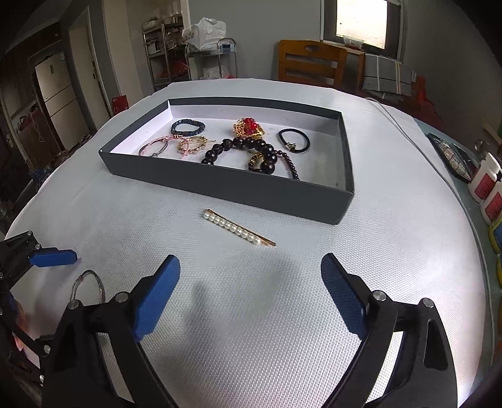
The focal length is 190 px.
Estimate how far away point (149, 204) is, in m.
0.181
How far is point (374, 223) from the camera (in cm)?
15.4
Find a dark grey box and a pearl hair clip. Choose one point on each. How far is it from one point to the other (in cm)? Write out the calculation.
Dark grey box: at (288, 196), depth ≈ 14.8 cm
Pearl hair clip: at (210, 214), depth ≈ 16.4 cm
Gap across the image ≈ 6.6 cm
Depth gap = 16.4 − 14.8 = 1.6 cm
Straight-line distance = √(gap across the image² + depth gap²) = √(6.6² + 1.6²) = 6.8 cm
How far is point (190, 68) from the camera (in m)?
1.086
